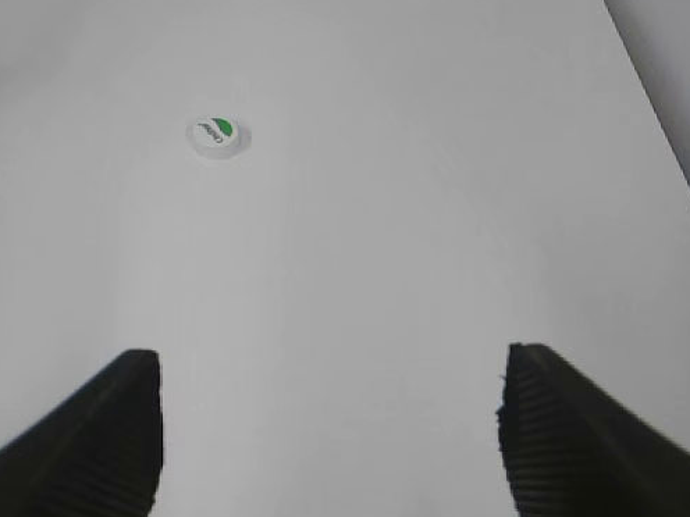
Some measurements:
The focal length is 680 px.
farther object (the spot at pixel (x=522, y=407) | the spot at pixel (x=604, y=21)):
the spot at pixel (x=604, y=21)
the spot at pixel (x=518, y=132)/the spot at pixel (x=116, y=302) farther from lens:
the spot at pixel (x=518, y=132)
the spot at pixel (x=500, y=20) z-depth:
58.4cm
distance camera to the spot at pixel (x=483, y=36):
56.8cm
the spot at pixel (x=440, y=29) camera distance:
56.8cm
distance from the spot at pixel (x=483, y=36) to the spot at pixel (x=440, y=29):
3.6cm
